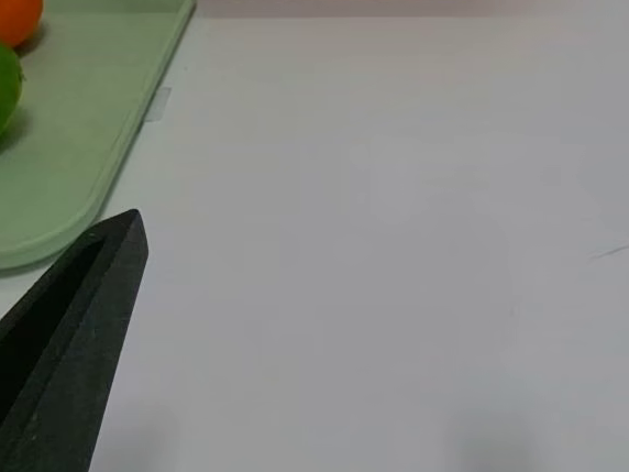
> If you stretched a string from point (592, 135) straight to point (150, 427), how long would it be (inches)?
Best guess: 8.9 inches.
> If you stretched a string from point (163, 127) straight to point (559, 371), how long would it be (inches)?
Best guess: 8.1 inches.
> If you stretched a string from point (559, 426) straight to point (410, 425), how long would it be (inches)?
Best guess: 1.7 inches.
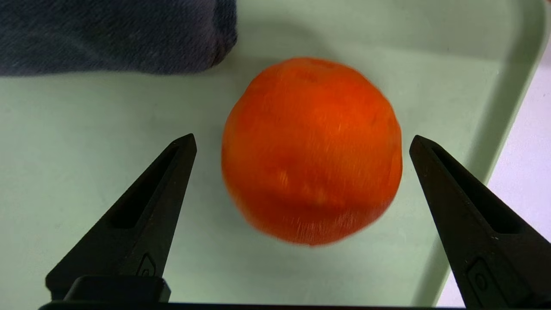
> If you stretched a string from point (417, 133) straight to point (514, 284), how long would it be (inches)?
Best guess: 4.3 inches.
> If you stretched a string from point (173, 110) straight to point (316, 258), how long would it be (inches)?
Best guess: 5.1 inches.
> If you stretched a string from point (129, 107) straight to point (431, 254), how long would it be (inches)?
Best guess: 8.2 inches.
